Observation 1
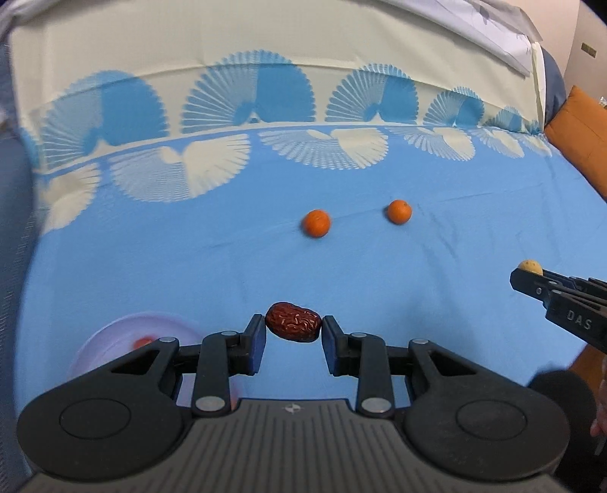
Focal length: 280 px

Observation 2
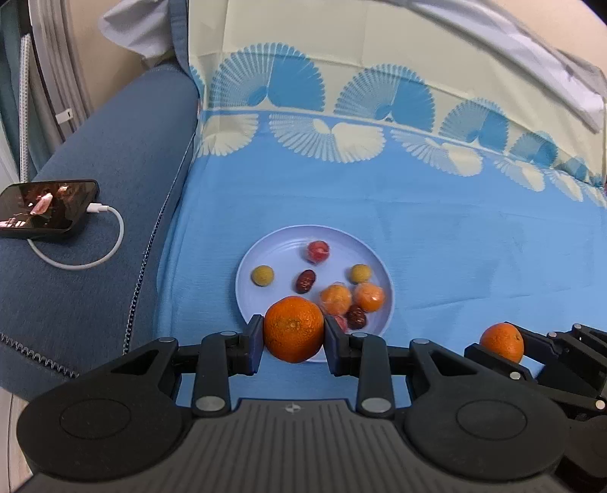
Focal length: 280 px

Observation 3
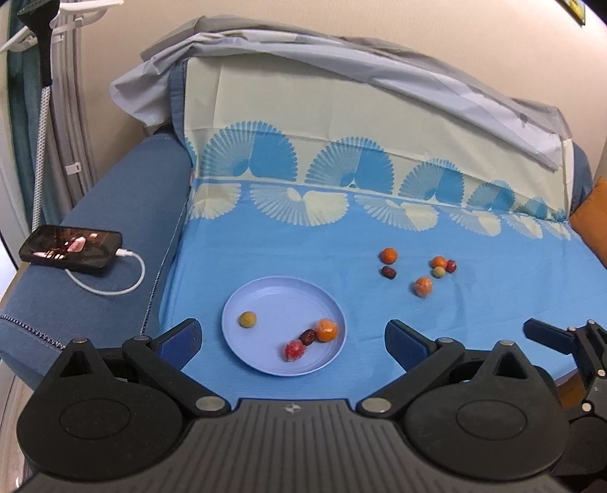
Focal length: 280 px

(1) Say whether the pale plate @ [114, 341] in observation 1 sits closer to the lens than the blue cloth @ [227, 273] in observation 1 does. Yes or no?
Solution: Yes
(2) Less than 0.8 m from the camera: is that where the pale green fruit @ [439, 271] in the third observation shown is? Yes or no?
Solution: Yes
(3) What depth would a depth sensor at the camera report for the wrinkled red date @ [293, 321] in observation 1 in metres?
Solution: 0.139
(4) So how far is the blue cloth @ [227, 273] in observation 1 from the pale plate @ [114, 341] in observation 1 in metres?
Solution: 0.163
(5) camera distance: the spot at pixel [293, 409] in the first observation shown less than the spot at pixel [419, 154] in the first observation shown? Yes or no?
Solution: Yes
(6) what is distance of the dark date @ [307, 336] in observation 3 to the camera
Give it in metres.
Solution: 0.424
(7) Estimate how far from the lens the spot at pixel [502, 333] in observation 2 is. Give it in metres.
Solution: 0.147
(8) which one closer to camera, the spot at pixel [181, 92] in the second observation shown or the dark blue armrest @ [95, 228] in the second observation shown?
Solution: dark blue armrest @ [95, 228] in the second observation shown
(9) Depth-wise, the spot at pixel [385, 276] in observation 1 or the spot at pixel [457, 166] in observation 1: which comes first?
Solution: spot at pixel [385, 276] in observation 1
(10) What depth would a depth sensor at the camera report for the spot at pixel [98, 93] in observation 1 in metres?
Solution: 0.350
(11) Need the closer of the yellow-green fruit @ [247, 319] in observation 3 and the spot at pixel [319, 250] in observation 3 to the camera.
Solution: yellow-green fruit @ [247, 319] in observation 3
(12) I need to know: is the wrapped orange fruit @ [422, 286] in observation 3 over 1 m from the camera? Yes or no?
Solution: No
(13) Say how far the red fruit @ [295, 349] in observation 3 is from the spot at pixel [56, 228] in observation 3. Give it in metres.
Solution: 0.406
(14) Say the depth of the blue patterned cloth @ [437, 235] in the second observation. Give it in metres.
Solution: 0.447
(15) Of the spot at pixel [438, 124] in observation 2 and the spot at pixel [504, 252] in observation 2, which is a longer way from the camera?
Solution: spot at pixel [438, 124] in observation 2
